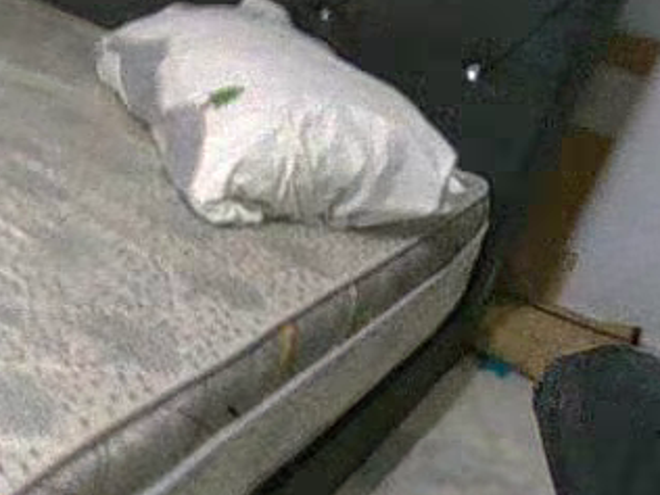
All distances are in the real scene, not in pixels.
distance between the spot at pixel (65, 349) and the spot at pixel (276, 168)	39.8 cm
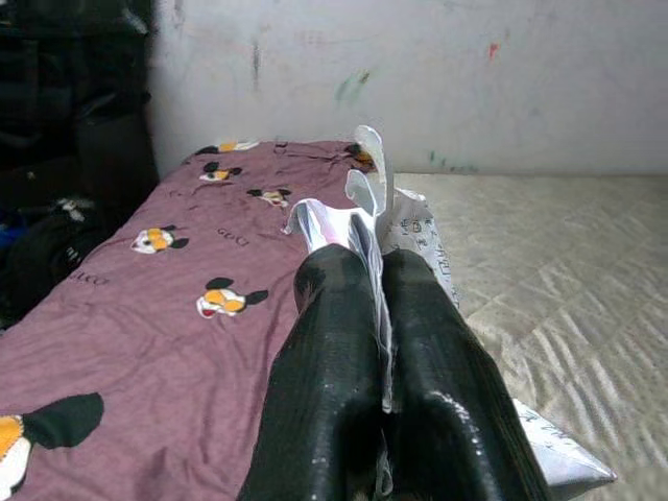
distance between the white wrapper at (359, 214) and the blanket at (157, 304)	76.8 cm
